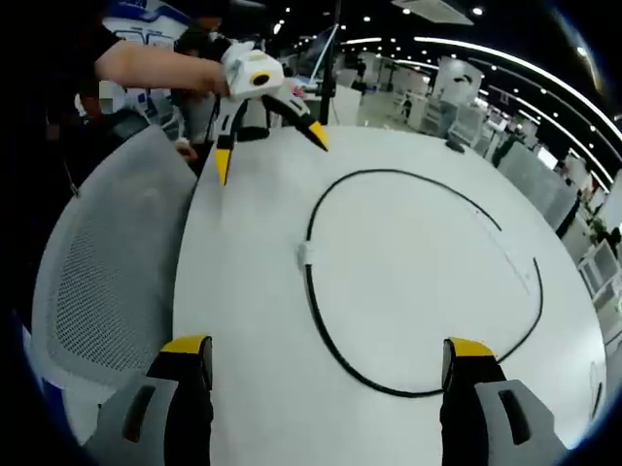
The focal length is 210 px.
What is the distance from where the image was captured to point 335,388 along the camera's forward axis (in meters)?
0.160

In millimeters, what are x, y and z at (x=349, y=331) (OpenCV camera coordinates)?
(32, 97, 203)

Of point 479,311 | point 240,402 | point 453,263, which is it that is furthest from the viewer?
point 453,263

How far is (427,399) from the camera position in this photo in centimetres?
14.7

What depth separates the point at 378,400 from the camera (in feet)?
0.497

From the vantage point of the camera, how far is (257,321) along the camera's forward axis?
201 mm

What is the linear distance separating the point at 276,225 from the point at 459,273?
0.293 metres

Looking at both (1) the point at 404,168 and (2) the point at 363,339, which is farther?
(1) the point at 404,168

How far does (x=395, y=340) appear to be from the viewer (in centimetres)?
19.7

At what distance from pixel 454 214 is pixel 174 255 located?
530 mm

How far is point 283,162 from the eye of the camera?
433mm

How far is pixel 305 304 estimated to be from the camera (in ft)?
0.725

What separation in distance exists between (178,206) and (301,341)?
30.9 cm

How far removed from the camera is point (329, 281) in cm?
24.4

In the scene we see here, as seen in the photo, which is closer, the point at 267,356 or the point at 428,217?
the point at 267,356

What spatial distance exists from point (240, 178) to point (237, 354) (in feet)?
1.074

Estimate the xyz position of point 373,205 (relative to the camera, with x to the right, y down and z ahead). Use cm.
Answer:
(9.7, -6.3, 35.4)

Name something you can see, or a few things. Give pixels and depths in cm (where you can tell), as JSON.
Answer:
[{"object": "grey mesh chair", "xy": [107, 262]}, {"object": "gland", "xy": [307, 254], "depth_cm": 25.5}]
